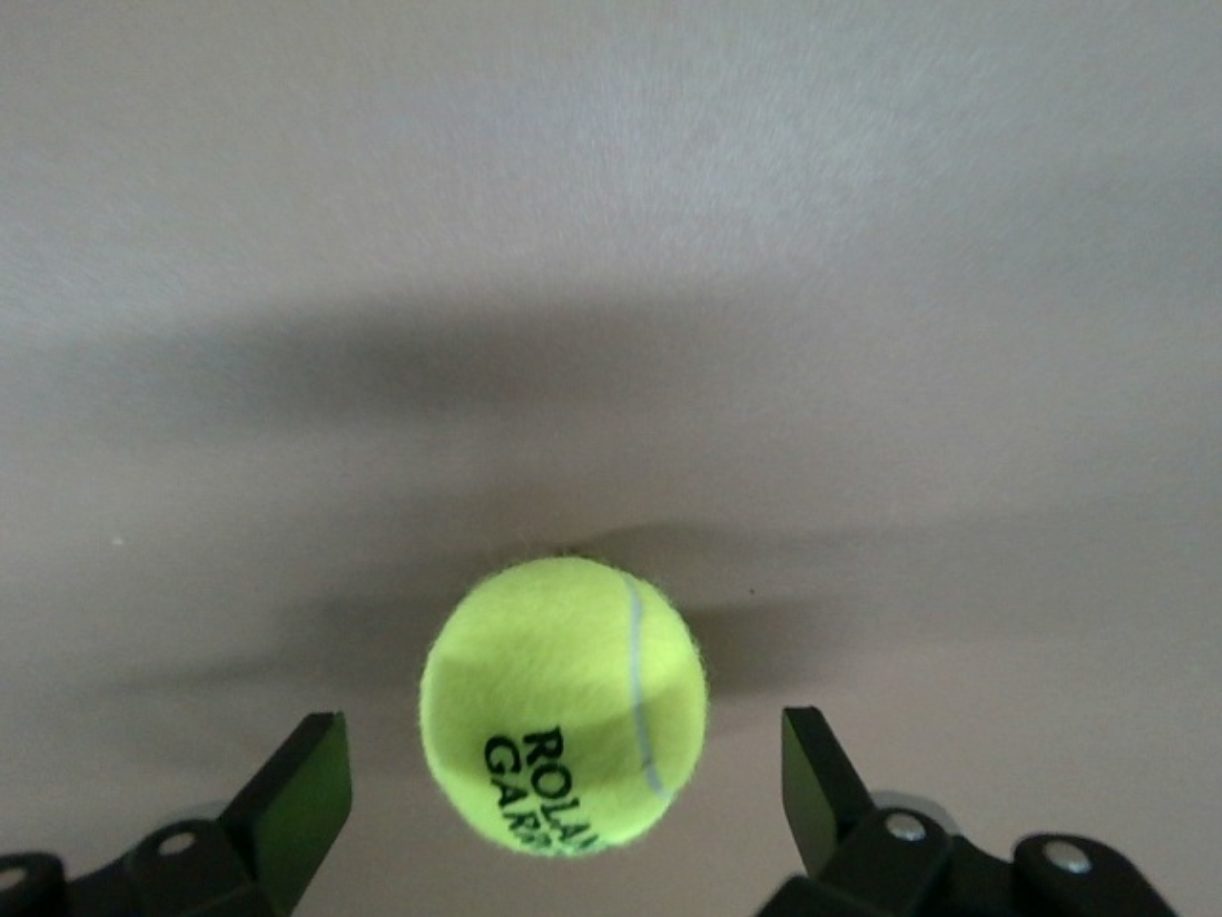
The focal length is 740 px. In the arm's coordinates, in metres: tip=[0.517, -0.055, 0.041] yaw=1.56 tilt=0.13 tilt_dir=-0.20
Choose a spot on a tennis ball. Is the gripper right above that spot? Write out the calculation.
Tennis ball: pixel (562, 686)
Spot straight below the gripper: (566, 730)
Offset right in the image ~ 0.000 m
Offset up in the image ~ 0.012 m
Image right, in the arm's axes = (cos(yaw), sin(yaw)) = (cos(1.56), sin(1.56)) = (0.011, 1.000)
Image up, in the arm's axes = (-sin(yaw), cos(yaw)) = (-1.000, 0.011)
Move = offset right * image right + offset up * image up = 0.000 * (0.011, 1.000) + 0.012 * (-1.000, 0.011) = (-0.012, 0.000) m
Target = tip + move = (0.517, -0.055) + (-0.012, 0.000) = (0.505, -0.055) m
Distance to move = sqrt((-0.012)**2 + 0.000**2) = 0.012 m
Lined up (within 0.02 m)? 0.012 < 0.02, so yes
